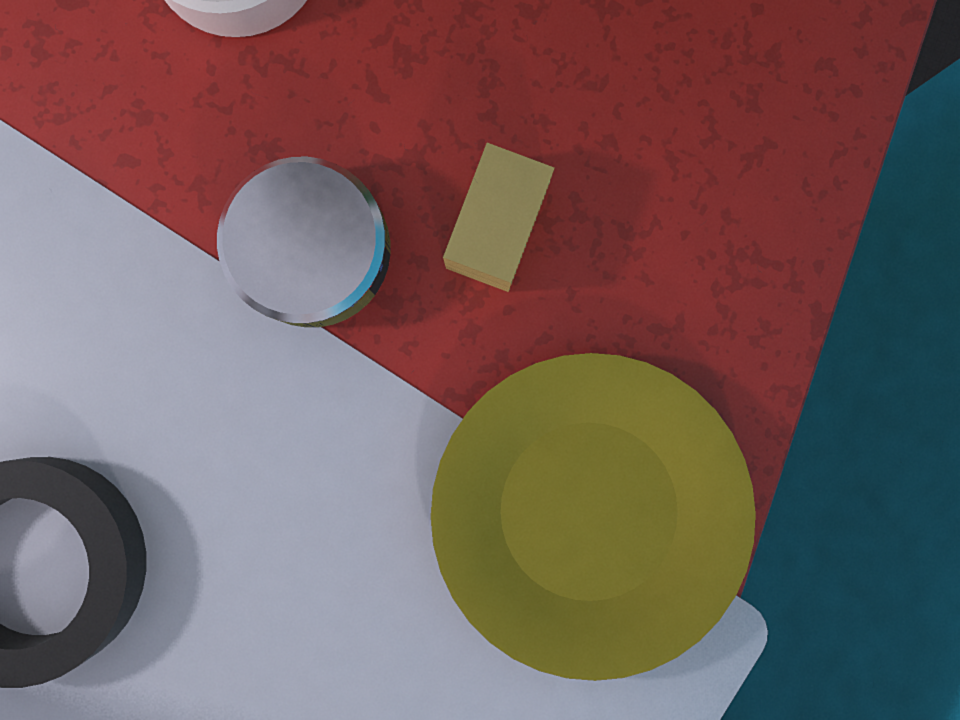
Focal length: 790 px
### I'd like the distance from the camera to the block at (497, 217).
~39.5 cm.

### Roughly how far is the plate at (593, 517) from the block at (497, 217) in the actual scene?
~16.6 cm.

### Could you check if the can at (303, 242) is closer to the camera than 70 cm? Yes or no?
Yes.

### How far is the can at (303, 242) away from the spot at (498, 394)?
~12.5 cm.

### Tell me the distance from the viewpoint to the plate at (593, 517).
~42.0 cm.

### What is the distance between the camera and the spot at (691, 437)?
~41.3 cm.

### Find the real distance, not the image one, between the spot at (691, 437) and the spot at (454, 363).
~13.2 cm.

